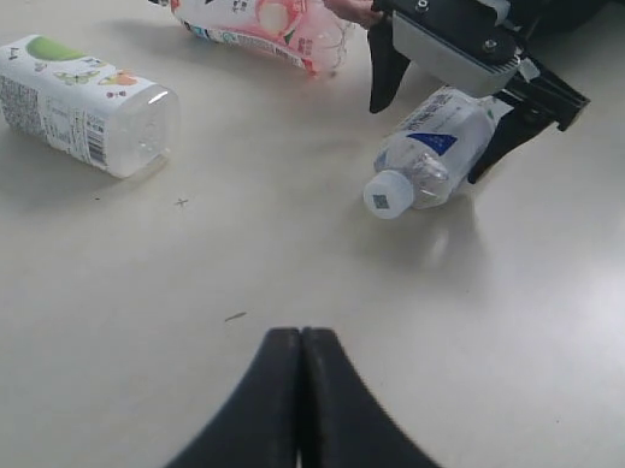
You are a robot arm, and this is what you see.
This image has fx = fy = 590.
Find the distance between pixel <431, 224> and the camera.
Approximately 42.9 cm
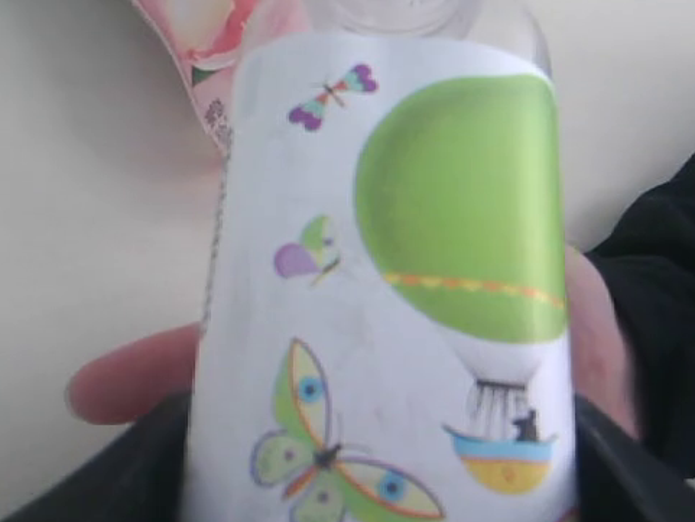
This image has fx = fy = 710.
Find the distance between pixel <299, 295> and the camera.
Approximately 9.5 cm
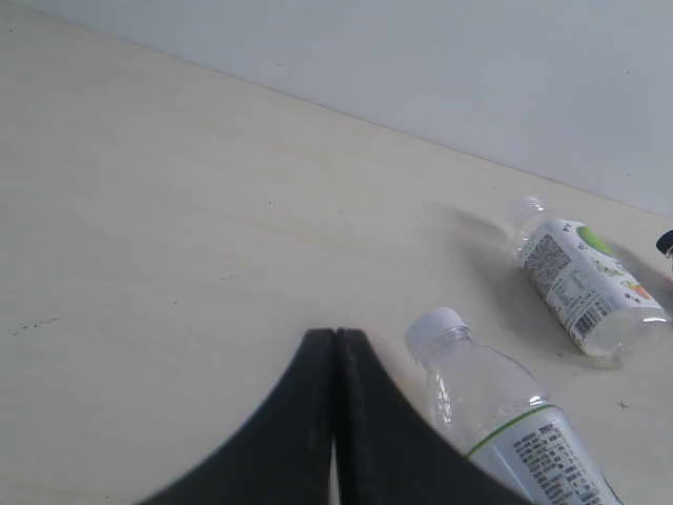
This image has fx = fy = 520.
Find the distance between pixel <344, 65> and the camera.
Approximately 64.0 cm
